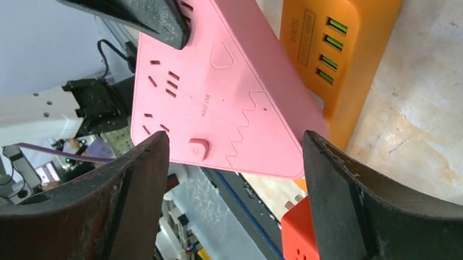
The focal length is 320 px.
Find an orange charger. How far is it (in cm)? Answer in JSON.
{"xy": [341, 9], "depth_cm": 14.0}
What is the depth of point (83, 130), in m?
0.48
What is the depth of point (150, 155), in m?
0.11
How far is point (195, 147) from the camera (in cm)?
18.7
